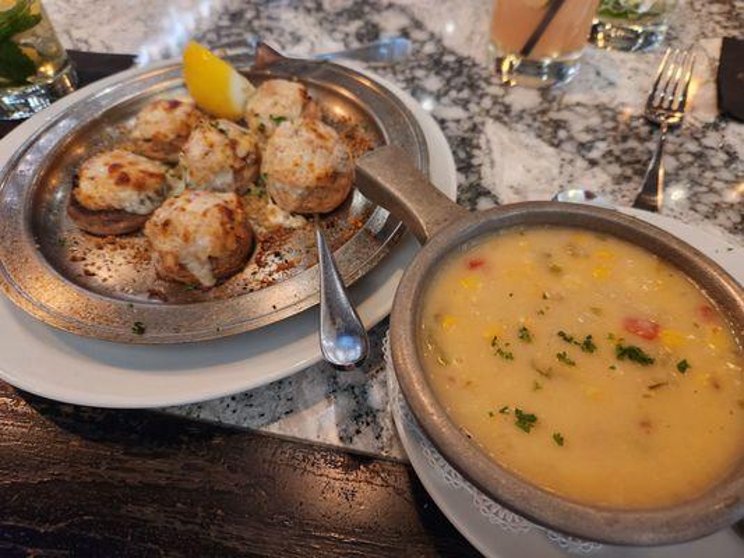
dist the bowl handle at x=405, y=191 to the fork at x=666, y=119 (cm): 23
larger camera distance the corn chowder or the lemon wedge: lemon wedge
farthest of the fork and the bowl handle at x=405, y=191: fork
